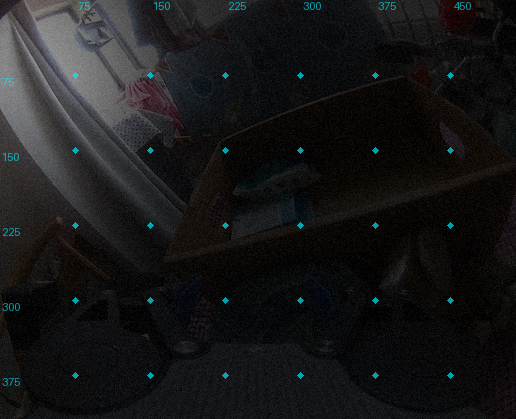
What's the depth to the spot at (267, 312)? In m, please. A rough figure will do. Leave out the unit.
0.21
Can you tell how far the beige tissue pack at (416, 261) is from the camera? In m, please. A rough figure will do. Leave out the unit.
0.14
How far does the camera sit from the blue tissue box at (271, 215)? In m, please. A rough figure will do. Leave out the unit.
0.35
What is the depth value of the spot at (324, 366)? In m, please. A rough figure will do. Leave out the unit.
0.06
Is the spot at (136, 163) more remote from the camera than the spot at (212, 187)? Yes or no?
yes
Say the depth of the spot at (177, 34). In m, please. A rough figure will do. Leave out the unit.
0.93
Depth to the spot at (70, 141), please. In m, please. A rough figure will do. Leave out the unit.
0.83
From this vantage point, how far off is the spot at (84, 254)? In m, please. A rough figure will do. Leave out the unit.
1.07
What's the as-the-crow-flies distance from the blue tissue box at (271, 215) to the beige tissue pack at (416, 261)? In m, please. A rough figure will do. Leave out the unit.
0.23
